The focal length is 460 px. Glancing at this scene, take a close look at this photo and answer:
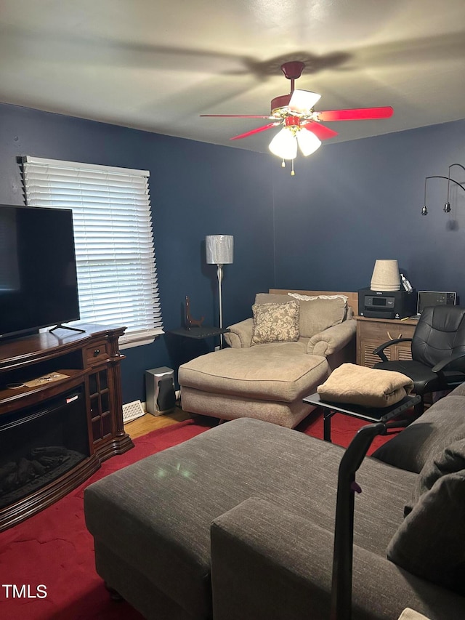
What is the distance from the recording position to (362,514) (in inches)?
61.2

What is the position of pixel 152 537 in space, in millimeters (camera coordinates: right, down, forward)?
(-270, 772, 1562)

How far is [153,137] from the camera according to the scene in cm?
398

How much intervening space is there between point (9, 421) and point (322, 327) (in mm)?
2759

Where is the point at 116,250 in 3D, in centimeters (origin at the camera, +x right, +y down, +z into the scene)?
(-95, -49, 377)

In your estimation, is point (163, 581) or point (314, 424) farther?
point (314, 424)

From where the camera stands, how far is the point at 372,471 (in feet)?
6.06

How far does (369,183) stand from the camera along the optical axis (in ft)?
14.9

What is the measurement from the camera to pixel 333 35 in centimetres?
212

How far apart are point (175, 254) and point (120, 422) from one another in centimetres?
169

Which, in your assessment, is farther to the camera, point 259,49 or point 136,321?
point 136,321

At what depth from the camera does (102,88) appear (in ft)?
9.09

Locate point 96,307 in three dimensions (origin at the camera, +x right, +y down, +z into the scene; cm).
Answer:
(-109, -2, 367)

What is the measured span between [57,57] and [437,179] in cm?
329

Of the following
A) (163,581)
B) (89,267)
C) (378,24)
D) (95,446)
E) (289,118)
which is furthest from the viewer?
(89,267)

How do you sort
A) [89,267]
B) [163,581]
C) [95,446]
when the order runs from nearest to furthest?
1. [163,581]
2. [95,446]
3. [89,267]

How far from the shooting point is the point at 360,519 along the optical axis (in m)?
1.53

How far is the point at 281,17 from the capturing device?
6.35ft

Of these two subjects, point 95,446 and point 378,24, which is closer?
point 378,24

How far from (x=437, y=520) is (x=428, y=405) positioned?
3076mm

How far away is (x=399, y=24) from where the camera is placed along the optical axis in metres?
2.03

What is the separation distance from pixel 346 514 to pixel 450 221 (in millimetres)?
3873

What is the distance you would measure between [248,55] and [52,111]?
5.32ft
